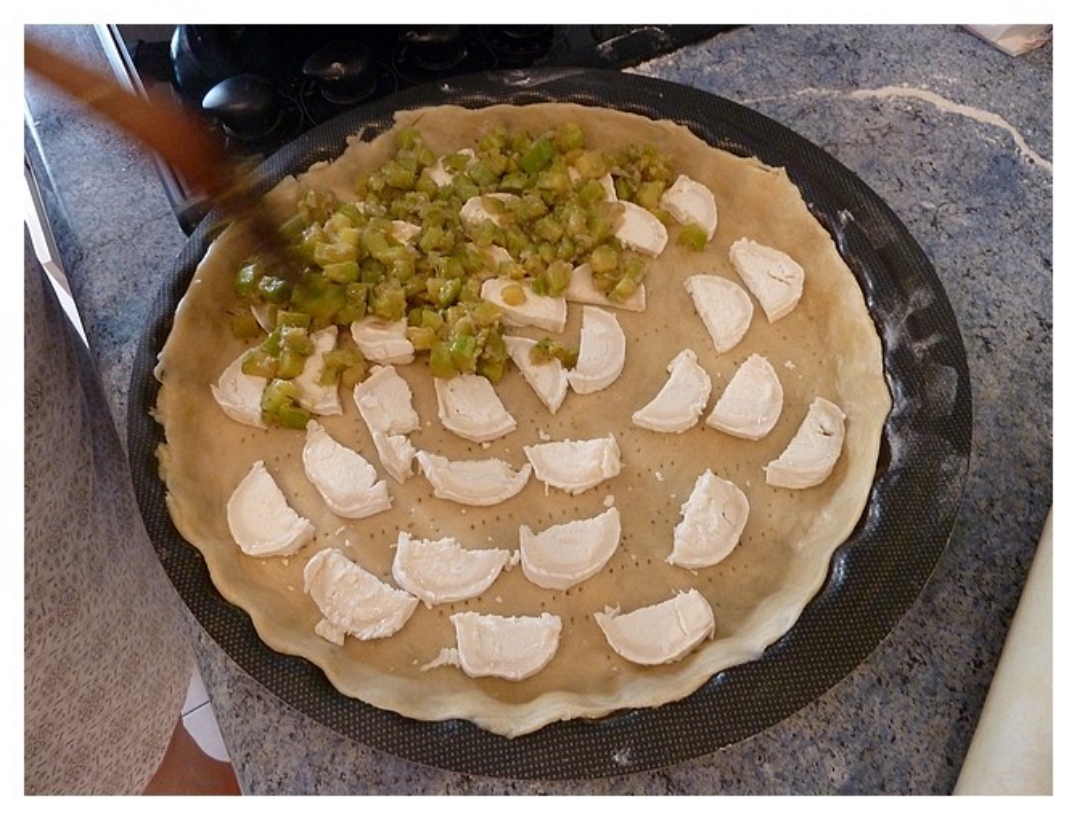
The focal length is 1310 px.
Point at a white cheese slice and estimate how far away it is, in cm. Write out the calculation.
Location: (659, 629)
Endpoints: (606, 639), (712, 618)
Size in pixels = √((712 − 606)² + (639 − 618)²) = 108 px
True size ≈ 4.3 cm
Distance from the camera = focal length × true size ÷ size in pixels = 1310 × 4.3 ÷ 108 = 52.2 cm
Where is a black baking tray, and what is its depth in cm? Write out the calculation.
Location: (855, 565)
Endpoints: (187, 603), (965, 365)
Size in pixels = √((965 − 187)² + (603 − 365)²) = 814 px
True size ≈ 32.9 cm
Distance from the camera = focal length × true size ÷ size in pixels = 1310 × 32.9 ÷ 814 = 52.9 cm
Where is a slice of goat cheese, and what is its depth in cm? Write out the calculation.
Location: (677, 397)
Endpoints: (653, 430), (700, 365)
Size in pixels = √((700 − 653)² + (430 − 365)²) = 80 px
True size ≈ 3.5 cm
Distance from the camera = focal length × true size ÷ size in pixels = 1310 × 3.5 ÷ 80 = 57.3 cm
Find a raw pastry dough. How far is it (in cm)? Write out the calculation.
Location: (640, 483)
Endpoints: (190, 541), (878, 380)
Size in pixels = √((878 − 190)² + (541 − 380)²) = 707 px
True size ≈ 30.2 cm
Distance from the camera = focal length × true size ÷ size in pixels = 1310 × 30.2 ÷ 707 = 56.0 cm
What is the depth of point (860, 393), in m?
0.569
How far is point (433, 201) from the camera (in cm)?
62.8
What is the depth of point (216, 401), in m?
0.574
